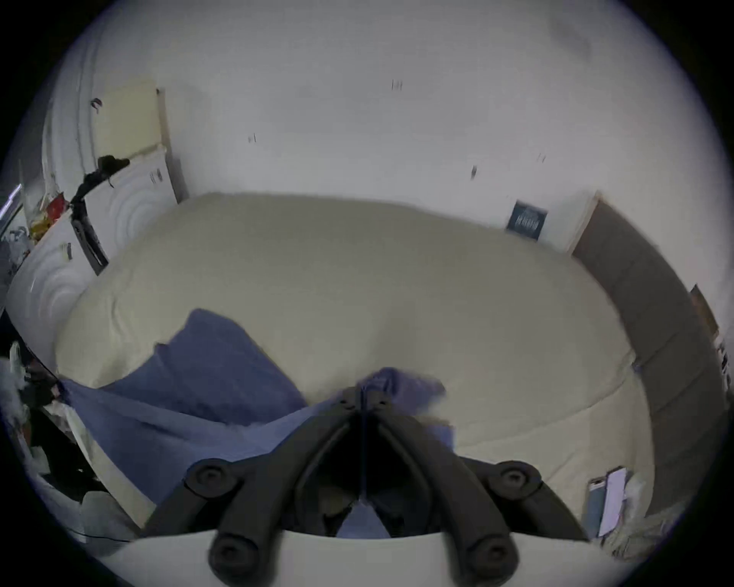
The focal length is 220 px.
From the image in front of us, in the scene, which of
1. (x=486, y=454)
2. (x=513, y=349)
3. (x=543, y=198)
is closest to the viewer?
(x=486, y=454)

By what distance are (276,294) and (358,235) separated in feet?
0.986

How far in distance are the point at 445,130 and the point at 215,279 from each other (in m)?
0.886

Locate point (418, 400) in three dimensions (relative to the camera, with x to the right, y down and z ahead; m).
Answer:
(0.076, 0.159, 0.295)

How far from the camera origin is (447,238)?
2.123 feet

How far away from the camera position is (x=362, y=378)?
0.317 meters

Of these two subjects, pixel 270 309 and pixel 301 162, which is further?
pixel 301 162

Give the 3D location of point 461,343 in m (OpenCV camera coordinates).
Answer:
(0.175, 0.091, 0.371)

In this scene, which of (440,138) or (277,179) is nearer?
(440,138)

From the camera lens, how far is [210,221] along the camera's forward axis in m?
0.672

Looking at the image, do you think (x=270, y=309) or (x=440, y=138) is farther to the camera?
(x=440, y=138)

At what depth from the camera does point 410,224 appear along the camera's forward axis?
697mm

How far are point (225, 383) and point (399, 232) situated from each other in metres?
0.591

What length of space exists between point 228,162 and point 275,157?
0.319 m

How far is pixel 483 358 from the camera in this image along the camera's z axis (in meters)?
0.348

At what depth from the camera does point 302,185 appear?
35.38 inches

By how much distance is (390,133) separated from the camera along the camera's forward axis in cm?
67.6

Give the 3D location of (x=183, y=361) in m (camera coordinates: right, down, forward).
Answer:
(-0.322, 0.118, 0.279)

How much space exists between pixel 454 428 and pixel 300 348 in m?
0.278

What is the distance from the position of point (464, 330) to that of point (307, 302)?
31.4 centimetres

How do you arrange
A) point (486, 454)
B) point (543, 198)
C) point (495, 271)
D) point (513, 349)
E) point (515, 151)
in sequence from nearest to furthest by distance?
1. point (486, 454)
2. point (513, 349)
3. point (495, 271)
4. point (515, 151)
5. point (543, 198)

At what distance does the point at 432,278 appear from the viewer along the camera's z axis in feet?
1.629
